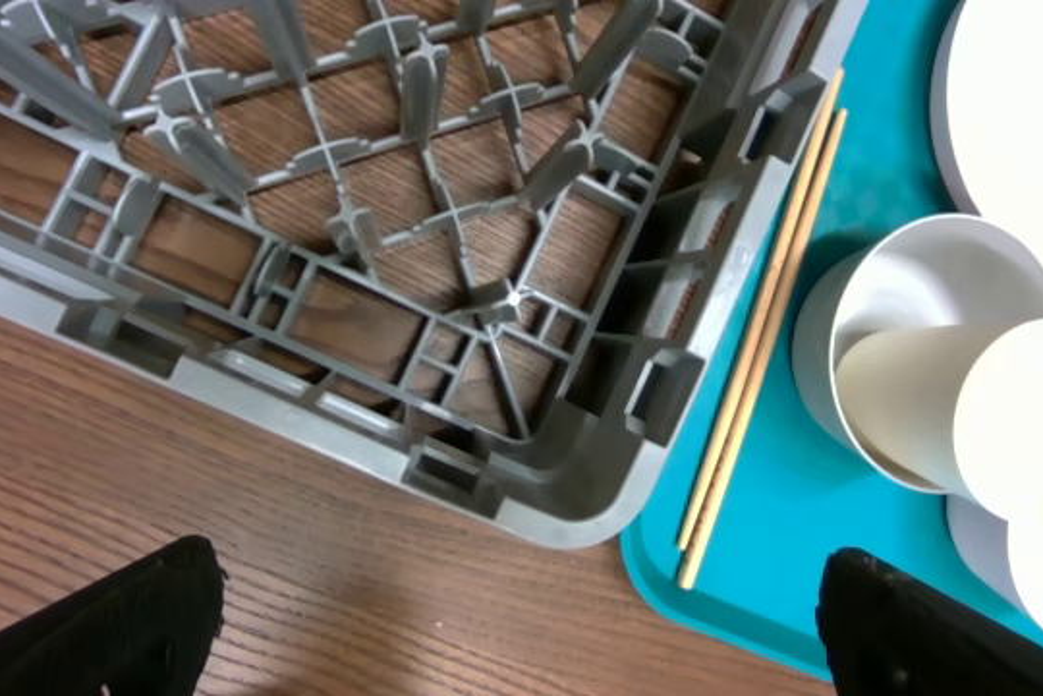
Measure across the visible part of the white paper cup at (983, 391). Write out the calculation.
Actual size ~ 6.7 cm
Edges: (979, 327), (992, 511)
Apparent size = sqrt((992 - 979)**2 + (511 - 327)**2) = 184 px
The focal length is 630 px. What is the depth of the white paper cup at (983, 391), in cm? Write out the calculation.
Distance from the camera = focal length * actual size / apparent size = 630 * 6.7 / 184 = 22.9 cm
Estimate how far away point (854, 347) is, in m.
0.298
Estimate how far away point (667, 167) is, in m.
0.270
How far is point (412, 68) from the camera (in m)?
0.181
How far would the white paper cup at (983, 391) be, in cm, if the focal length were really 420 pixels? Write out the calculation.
Distance from the camera = focal length * actual size / apparent size = 420 * 6.7 / 184 = 15.3 cm
